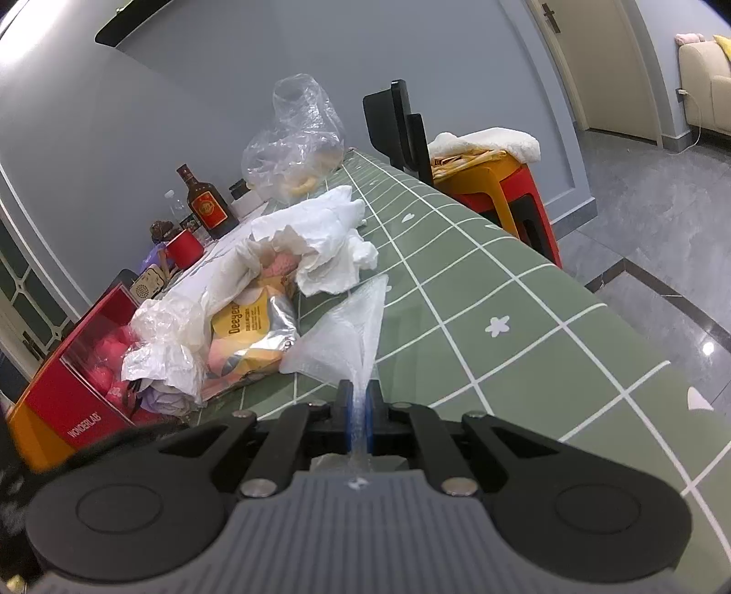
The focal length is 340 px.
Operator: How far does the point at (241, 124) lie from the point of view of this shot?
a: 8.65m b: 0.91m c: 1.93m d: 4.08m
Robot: b
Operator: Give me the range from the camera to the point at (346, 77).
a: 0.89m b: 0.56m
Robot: a
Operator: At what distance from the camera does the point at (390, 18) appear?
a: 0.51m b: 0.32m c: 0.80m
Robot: c
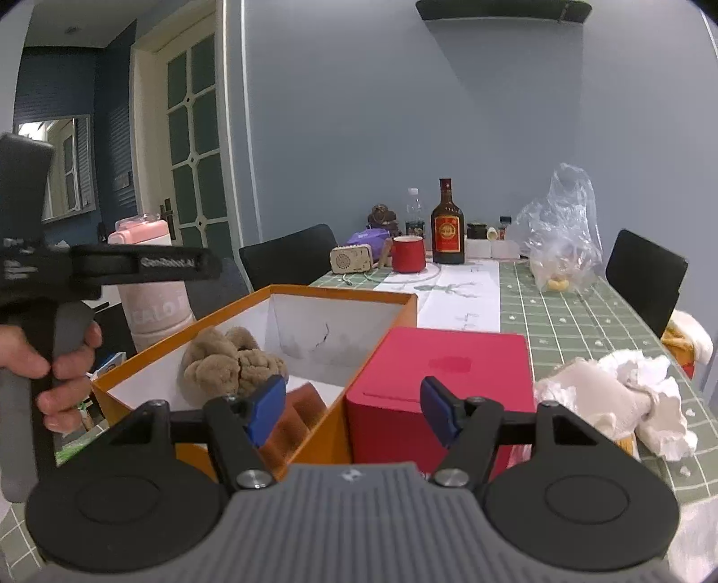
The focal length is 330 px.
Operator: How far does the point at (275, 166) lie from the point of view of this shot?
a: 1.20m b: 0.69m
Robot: a
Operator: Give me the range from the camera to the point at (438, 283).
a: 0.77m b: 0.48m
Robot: a
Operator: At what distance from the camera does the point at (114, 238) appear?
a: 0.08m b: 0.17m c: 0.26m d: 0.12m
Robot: c
